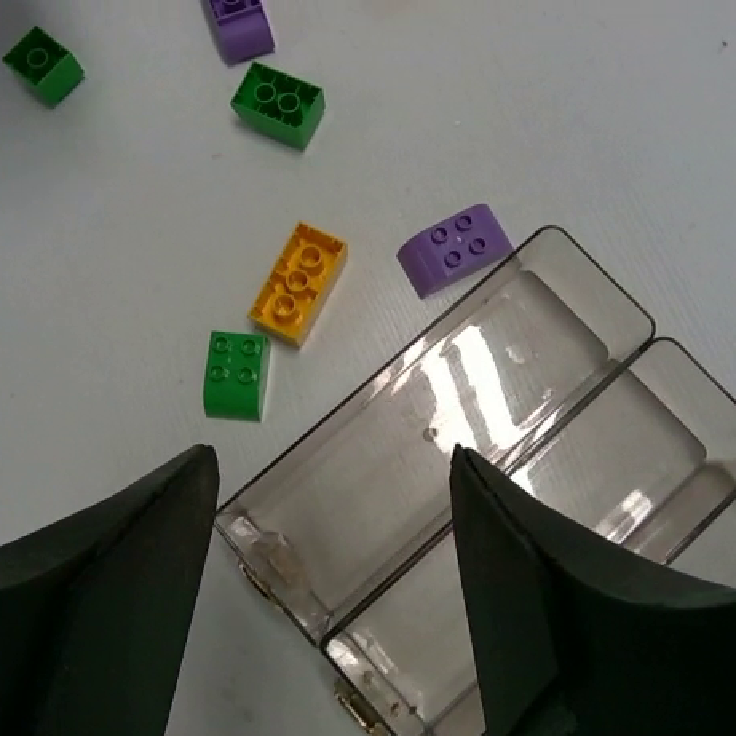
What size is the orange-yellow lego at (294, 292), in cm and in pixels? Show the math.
Actual size ~ 6.6 cm
Opposite edges: (273, 332), (326, 233)
Size in pixels = sqrt((326 - 273)**2 + (332 - 233)**2) = 112 px
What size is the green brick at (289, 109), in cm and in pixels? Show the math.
Actual size ~ 5.3 cm
Opposite edges: (238, 88), (318, 122)
Size in pixels = sqrt((318 - 238)**2 + (122 - 88)**2) = 87 px
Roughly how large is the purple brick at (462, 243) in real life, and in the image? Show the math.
Actual size ~ 6.1 cm
Opposite edges: (406, 272), (500, 225)
Size in pixels = sqrt((500 - 406)**2 + (272 - 225)**2) = 105 px
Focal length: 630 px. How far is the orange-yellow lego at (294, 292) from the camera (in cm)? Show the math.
Distance = focal length * actual size / size in pixels = 630 * 6.6 / 112 = 37.1 cm
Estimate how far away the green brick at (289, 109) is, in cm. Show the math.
Distance = focal length * actual size / size in pixels = 630 * 5.3 / 87 = 38.4 cm
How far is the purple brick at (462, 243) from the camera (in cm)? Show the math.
Distance = focal length * actual size / size in pixels = 630 * 6.1 / 105 = 36.6 cm
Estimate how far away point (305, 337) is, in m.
0.37
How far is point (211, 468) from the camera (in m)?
0.15
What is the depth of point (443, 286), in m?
0.37
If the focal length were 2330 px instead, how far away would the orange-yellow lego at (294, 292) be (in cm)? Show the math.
Distance = focal length * actual size / size in pixels = 2330 * 6.6 / 112 = 137.3 cm
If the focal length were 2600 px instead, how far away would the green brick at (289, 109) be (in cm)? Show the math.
Distance = focal length * actual size / size in pixels = 2600 * 5.3 / 87 = 158.4 cm
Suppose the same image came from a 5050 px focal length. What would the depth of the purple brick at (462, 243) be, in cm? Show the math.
Distance = focal length * actual size / size in pixels = 5050 * 6.1 / 105 = 293.4 cm
